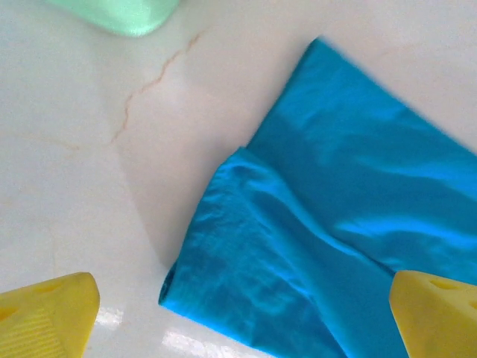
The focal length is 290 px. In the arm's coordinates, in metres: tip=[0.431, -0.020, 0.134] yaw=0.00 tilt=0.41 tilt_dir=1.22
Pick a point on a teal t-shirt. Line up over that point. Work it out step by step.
Teal t-shirt: pixel (335, 224)
Where the gripper would land: (219, 219)
Gap right in the image ≈ 0.086 m
Gap up in the image ≈ -0.007 m
Image right, in the arm's axes = (cos(yaw), sin(yaw)) = (cos(0.00), sin(0.00)) = (1.000, 0.000)
Image up, in the arm's axes = (-sin(yaw), cos(yaw)) = (0.000, 1.000)
Move = gap right · image right + gap up · image up = 0.086 · (1.000, 0.000) + (-0.007) · (0.000, 1.000) = (0.086, -0.007) m
New position = tip + move = (0.431, -0.020) + (0.086, -0.007) = (0.517, -0.027) m
Distance to move = √(0.086² + (-0.007)²) = 0.086 m
Lined up before the move (within 0.02 m)? 0.086 ≥ 0.02, so no
